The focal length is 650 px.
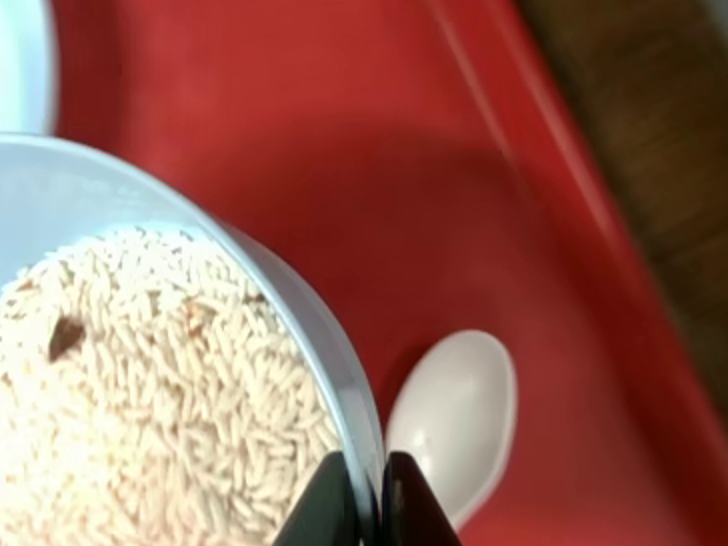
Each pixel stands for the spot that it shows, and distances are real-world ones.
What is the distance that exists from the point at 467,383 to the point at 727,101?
0.372 feet

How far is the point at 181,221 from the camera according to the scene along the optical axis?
0.446 ft

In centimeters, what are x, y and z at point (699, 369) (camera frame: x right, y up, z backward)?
(9.7, -2.8, -18.6)

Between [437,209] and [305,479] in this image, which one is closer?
[305,479]

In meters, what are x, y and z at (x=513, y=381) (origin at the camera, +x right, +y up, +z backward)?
(0.041, -0.030, -0.179)

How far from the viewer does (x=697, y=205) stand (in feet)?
0.61

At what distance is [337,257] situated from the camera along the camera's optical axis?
185mm

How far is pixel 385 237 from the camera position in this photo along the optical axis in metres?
0.18

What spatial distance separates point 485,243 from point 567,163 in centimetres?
3.1

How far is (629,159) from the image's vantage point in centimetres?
18.8

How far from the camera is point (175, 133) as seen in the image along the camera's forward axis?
18.7cm

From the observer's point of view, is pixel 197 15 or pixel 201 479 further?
pixel 197 15

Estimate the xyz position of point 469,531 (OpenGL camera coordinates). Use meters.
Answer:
(0.030, -0.072, -0.183)

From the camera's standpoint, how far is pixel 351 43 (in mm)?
187

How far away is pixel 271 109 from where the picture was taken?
0.613 feet

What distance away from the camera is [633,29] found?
0.19 meters

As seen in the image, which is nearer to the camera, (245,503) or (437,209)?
(245,503)

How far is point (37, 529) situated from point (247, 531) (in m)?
0.05

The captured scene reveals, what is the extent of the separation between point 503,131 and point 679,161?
2.09 inches

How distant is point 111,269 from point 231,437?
0.153ft
